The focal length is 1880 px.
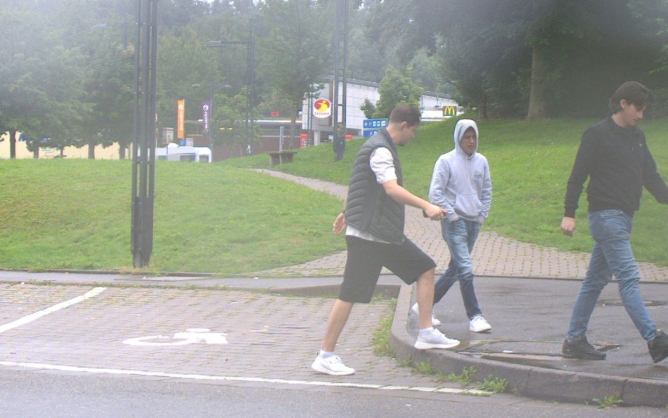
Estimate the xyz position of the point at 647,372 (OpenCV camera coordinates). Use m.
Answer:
(1.99, 1.03, 11.99)

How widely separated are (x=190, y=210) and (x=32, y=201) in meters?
3.13

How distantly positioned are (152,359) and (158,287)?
19.9ft

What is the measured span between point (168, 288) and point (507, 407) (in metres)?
9.31

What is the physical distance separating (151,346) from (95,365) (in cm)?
111

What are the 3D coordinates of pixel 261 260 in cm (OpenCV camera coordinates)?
(-90, 63, 2328)

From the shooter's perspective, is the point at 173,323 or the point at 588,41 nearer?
the point at 173,323

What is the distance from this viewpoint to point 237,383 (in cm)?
1309

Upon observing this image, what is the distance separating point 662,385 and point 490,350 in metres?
2.29

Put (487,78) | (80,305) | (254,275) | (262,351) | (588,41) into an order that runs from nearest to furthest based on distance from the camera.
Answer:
1. (262,351)
2. (80,305)
3. (254,275)
4. (588,41)
5. (487,78)

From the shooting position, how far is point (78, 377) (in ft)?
43.6

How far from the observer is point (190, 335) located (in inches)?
640

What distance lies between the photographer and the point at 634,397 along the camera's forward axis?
11335 mm

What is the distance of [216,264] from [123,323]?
5.97 m

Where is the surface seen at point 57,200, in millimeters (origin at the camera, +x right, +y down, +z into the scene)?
(-4211, -127, 28503)

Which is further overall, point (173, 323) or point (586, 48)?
point (586, 48)

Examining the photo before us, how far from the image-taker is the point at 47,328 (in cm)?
1671

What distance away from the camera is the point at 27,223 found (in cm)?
2774

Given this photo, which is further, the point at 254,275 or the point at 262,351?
the point at 254,275

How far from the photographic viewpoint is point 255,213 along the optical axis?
26.4 m

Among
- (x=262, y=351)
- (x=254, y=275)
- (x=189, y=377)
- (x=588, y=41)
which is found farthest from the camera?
(x=588, y=41)

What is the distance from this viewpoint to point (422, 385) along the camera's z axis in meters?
12.8

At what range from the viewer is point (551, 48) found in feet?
152
